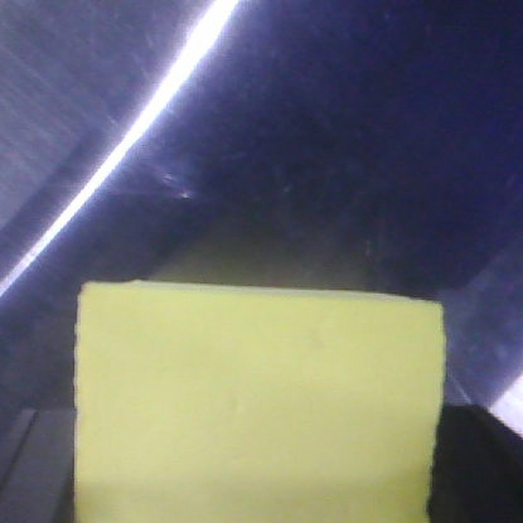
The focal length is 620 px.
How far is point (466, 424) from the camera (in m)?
0.096
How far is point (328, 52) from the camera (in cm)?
16.6
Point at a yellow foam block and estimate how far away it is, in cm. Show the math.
Location: (252, 427)
Edges: (74, 442), (433, 444)
Size in pixels = √((433 - 74)² + (444 - 442)²) = 359 px
Physical size ≈ 5.3 cm
Distance = focal length × physical size / size in pixels = 620 × 5.3 / 359 = 9.2 cm
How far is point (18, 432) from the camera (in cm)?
9.6
